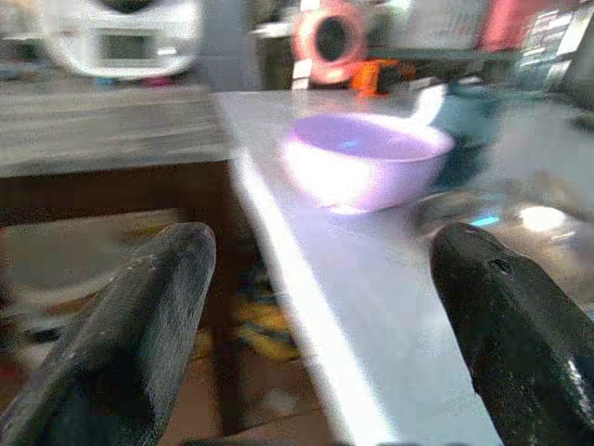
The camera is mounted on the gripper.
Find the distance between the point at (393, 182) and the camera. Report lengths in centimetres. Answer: 28.1
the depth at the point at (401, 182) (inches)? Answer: 11.1
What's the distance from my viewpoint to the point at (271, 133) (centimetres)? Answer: 51.3
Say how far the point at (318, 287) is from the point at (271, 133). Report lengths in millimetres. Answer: 322
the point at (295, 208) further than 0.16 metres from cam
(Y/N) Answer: Y
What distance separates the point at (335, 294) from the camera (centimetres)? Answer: 23.4
